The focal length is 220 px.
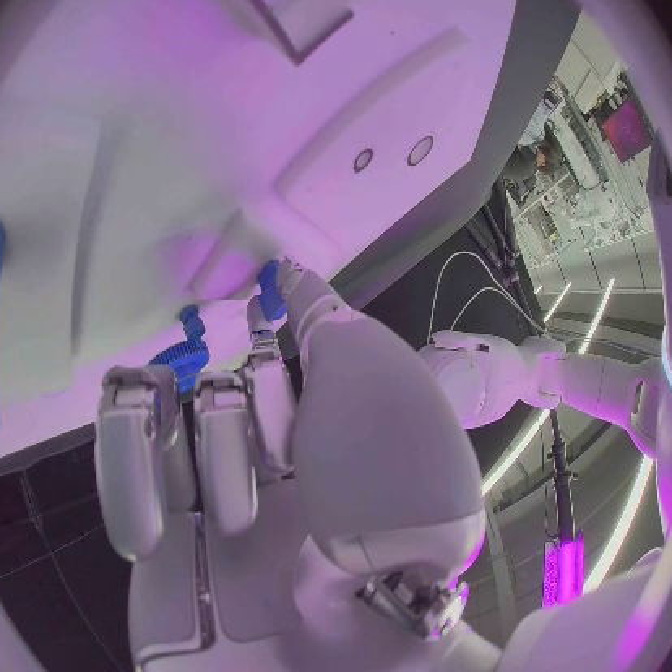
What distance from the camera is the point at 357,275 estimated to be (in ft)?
1.02

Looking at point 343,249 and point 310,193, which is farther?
point 343,249

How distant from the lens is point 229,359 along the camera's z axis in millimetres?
253

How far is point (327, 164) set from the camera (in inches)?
3.62

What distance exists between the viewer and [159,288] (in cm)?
8.6

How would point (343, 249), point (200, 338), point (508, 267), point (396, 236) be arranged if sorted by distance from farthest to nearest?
point (508, 267), point (396, 236), point (343, 249), point (200, 338)

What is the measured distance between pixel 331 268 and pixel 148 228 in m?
0.17

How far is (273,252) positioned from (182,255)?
0.06 m

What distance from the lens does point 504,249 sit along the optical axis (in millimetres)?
550

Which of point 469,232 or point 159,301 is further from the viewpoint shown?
point 469,232

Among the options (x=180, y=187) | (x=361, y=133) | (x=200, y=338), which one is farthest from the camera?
(x=200, y=338)

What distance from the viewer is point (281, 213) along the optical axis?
108 mm

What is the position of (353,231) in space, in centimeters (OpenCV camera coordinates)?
(1.5, -6.9, 17.4)

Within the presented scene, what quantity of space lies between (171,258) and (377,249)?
0.745 ft

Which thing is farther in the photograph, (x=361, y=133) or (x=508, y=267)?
(x=508, y=267)

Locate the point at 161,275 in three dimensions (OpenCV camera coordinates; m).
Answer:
(-0.082, -0.024, 0.081)

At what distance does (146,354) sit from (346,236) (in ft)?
0.56

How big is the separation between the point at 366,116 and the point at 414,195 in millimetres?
123

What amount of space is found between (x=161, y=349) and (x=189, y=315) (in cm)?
4.0

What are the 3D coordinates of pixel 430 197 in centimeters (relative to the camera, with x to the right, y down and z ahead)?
(10.9, -12.6, 22.0)

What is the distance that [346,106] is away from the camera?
0.07m

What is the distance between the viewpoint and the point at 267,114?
0.06m

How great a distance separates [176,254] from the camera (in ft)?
0.26
